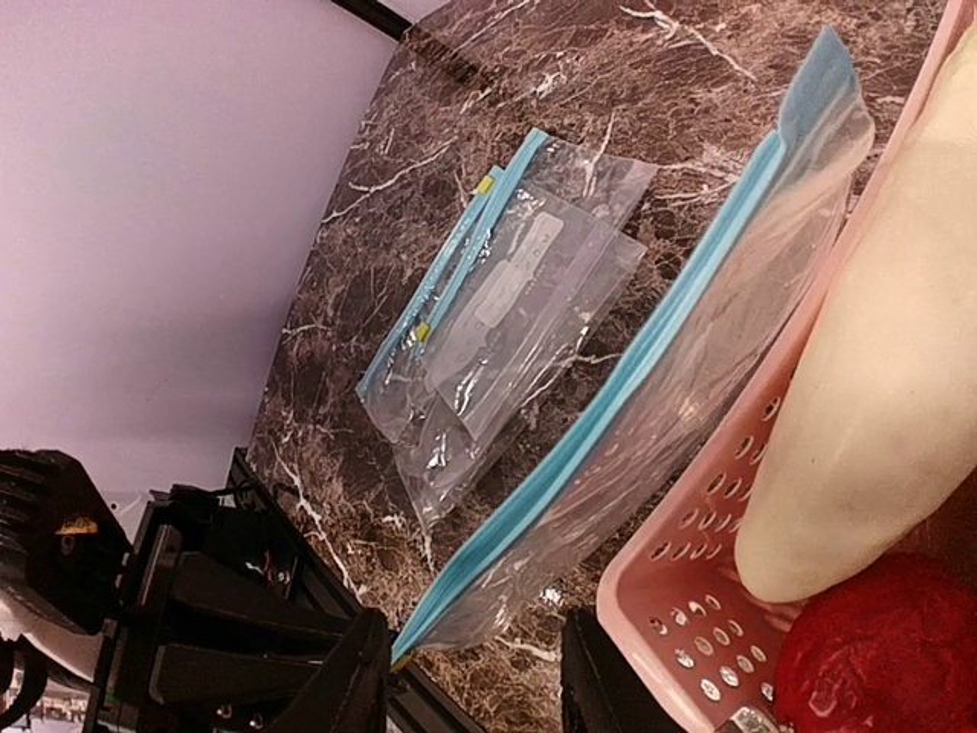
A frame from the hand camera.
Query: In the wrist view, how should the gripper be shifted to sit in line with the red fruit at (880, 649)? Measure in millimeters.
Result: 105 millimeters right / 19 millimeters down
